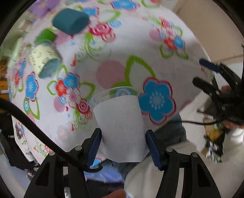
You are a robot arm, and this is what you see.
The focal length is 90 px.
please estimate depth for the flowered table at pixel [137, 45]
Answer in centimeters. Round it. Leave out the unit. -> 16
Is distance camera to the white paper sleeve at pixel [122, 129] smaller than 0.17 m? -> yes
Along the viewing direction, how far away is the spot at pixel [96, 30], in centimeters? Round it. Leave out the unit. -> 16
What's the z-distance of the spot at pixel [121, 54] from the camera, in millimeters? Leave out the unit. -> 167
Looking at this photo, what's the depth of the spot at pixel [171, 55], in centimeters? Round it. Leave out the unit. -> 16
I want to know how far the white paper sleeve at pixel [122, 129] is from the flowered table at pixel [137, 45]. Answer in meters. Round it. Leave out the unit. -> 0.17
